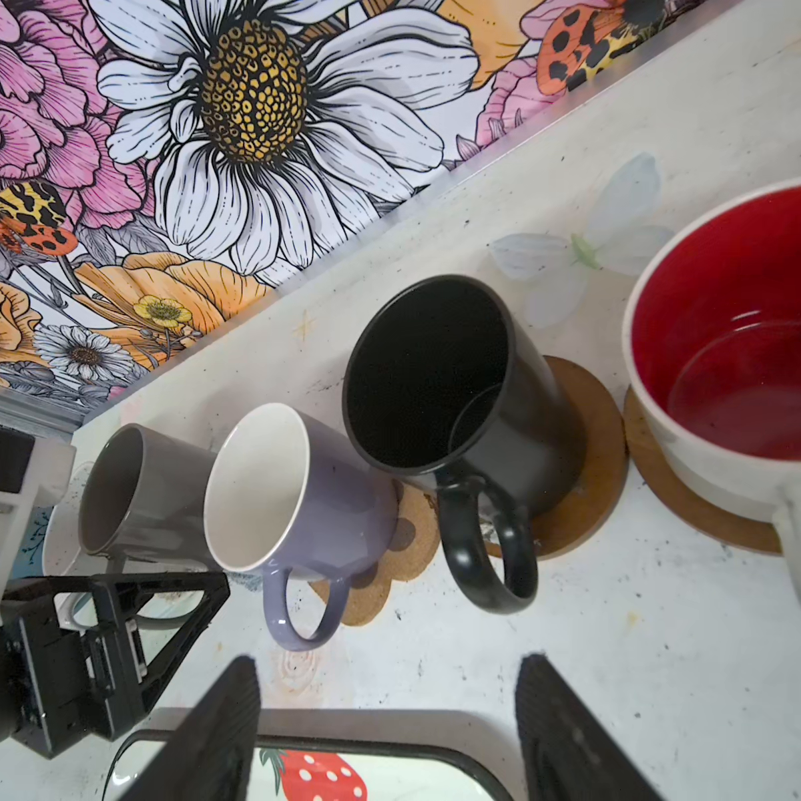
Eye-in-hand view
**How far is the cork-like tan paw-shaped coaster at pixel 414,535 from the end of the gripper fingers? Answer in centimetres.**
about 18.5 cm

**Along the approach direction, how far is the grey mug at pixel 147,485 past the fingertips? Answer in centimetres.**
about 16.4 cm

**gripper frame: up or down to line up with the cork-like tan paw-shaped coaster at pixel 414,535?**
down

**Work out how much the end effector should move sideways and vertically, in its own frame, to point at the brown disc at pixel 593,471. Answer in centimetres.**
right by 10.4 cm, down by 3.1 cm

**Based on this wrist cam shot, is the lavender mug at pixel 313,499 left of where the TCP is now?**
yes

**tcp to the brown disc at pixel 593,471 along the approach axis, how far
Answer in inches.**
about 4.9 in

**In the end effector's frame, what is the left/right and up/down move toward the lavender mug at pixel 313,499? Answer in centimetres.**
left by 3.4 cm, down by 4.5 cm

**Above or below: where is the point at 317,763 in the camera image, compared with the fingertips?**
below

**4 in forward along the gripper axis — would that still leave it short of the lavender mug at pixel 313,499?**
yes

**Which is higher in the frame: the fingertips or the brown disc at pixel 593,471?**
the brown disc at pixel 593,471

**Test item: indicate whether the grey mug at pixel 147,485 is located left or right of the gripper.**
left

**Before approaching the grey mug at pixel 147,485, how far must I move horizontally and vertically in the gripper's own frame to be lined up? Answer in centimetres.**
left by 14.0 cm, down by 6.4 cm

